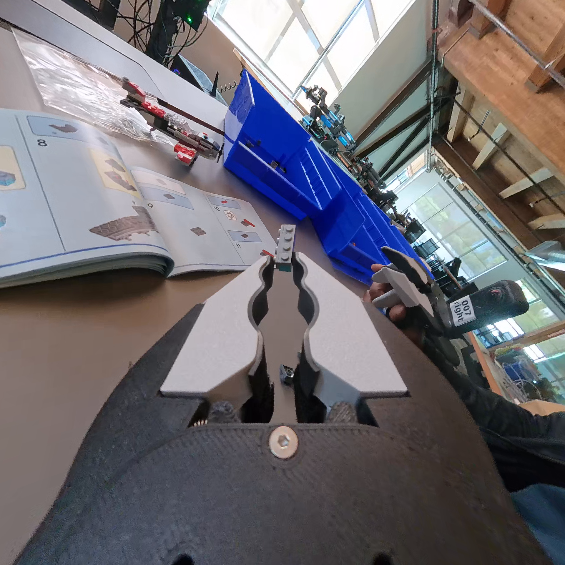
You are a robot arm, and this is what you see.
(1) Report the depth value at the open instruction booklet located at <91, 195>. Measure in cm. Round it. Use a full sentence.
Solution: From the lens, the open instruction booklet located at <91, 195> is about 15 centimeters away.
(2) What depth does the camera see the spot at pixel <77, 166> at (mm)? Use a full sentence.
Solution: Seen from the camera, the spot at pixel <77, 166> lies at a depth of 161 millimeters.
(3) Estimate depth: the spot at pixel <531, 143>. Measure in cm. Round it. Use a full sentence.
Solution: From the viewpoint of this photo, the spot at pixel <531, 143> is 358 centimeters away.
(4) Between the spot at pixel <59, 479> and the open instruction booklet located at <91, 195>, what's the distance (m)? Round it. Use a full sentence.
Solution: The direct distance between the spot at pixel <59, 479> and the open instruction booklet located at <91, 195> works out to 0.15 meters.
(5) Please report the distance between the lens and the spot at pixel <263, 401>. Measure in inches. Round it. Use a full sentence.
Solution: The depth of the spot at pixel <263, 401> is 7 inches.
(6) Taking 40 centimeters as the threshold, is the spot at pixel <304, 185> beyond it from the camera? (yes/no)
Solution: yes
